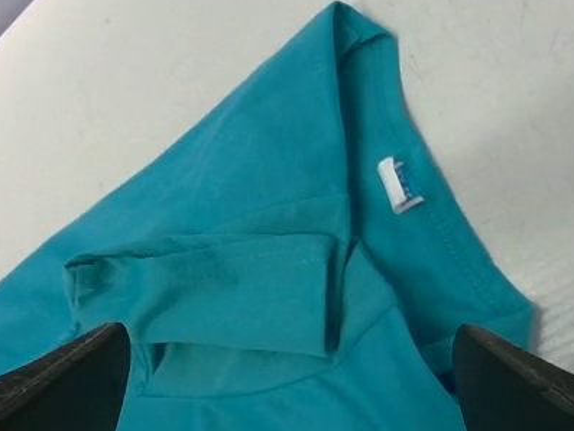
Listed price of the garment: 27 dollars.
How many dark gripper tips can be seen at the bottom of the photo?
Two gripper tips

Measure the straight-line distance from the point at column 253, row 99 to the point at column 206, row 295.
The straight-line distance between the point at column 253, row 99 and the point at column 206, row 295 is 11.0cm.

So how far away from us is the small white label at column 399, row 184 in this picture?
The distance between the lens and the small white label at column 399, row 184 is 26.7cm.

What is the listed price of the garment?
The listed price of the garment is 27 dollars.

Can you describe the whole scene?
A teal piece of fabric, which looks like a garment, lies loosely folded on a pale surface. A small tag is attached to it towards the right. Two dark gripper tips reach in from the bottom corners of the view.

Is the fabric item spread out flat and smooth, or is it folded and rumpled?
It is folded and rumpled.

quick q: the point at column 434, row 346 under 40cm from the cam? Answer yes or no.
Yes.

